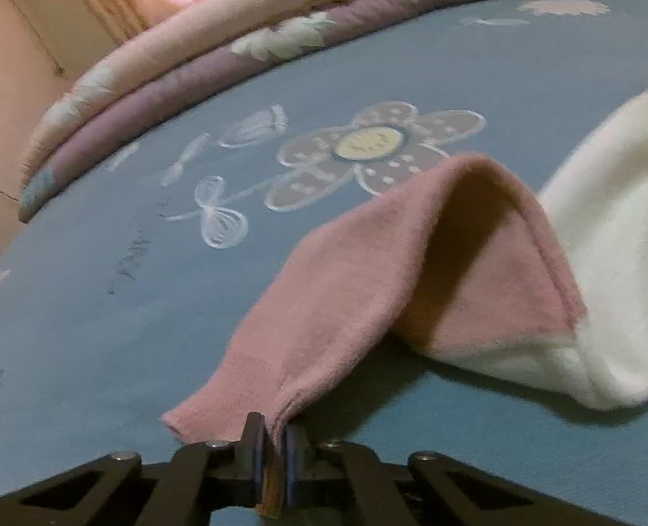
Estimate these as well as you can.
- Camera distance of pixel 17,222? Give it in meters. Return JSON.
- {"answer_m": 1.293}
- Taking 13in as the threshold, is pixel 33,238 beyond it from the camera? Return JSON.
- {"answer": true}
